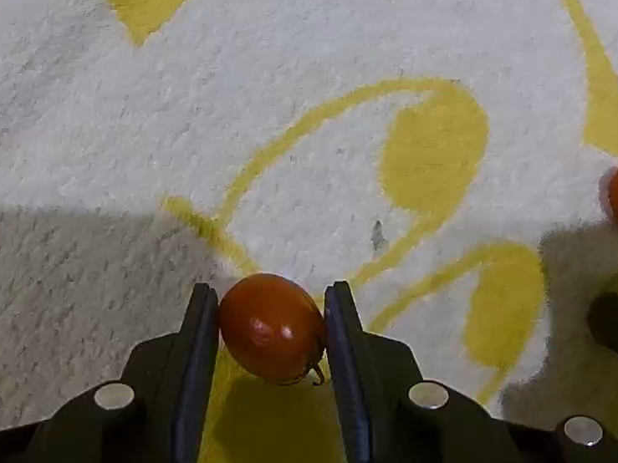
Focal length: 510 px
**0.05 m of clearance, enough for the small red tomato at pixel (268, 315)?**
Yes

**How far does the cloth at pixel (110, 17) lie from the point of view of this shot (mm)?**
167 mm

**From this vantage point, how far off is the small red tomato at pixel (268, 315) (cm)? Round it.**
11 cm

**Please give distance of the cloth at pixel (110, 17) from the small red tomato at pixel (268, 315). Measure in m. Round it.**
0.12 m

